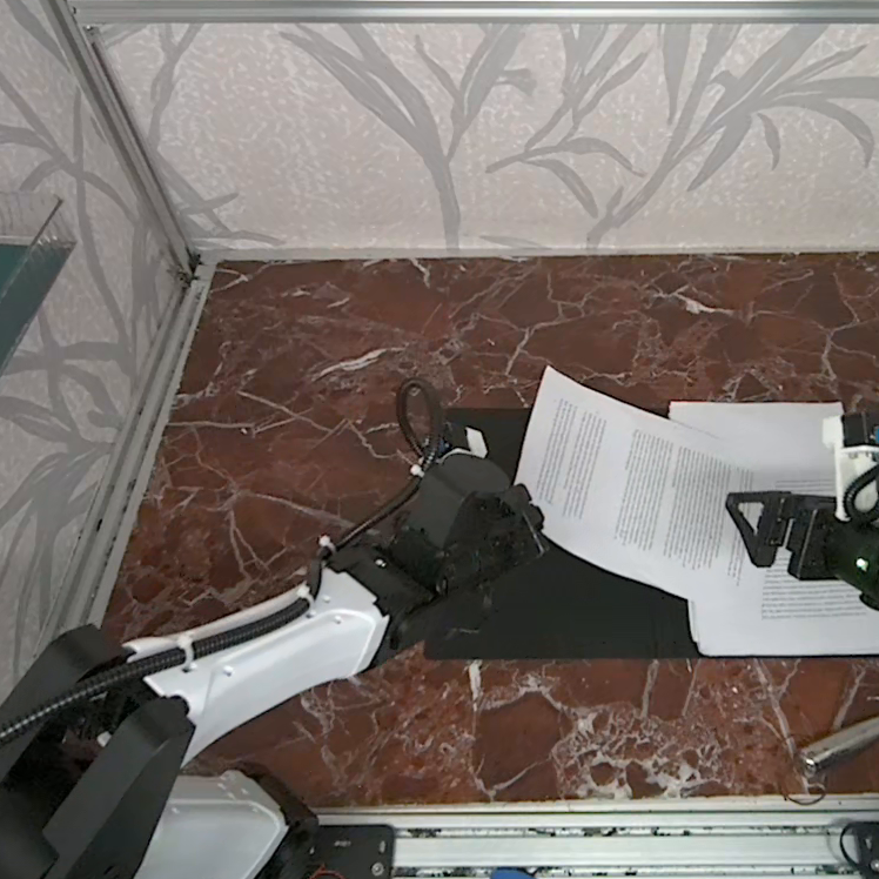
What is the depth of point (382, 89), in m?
1.070
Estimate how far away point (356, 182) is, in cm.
118.5
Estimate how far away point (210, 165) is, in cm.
115.6
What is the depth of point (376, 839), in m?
0.764
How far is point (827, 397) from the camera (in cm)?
109.3
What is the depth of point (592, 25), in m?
1.010
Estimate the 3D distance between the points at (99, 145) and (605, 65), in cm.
63.1
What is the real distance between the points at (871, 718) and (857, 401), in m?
0.388
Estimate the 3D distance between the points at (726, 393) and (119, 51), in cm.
83.9
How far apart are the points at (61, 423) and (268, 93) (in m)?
0.460
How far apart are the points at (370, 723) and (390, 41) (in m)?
0.747
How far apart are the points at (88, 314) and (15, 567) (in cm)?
30.1
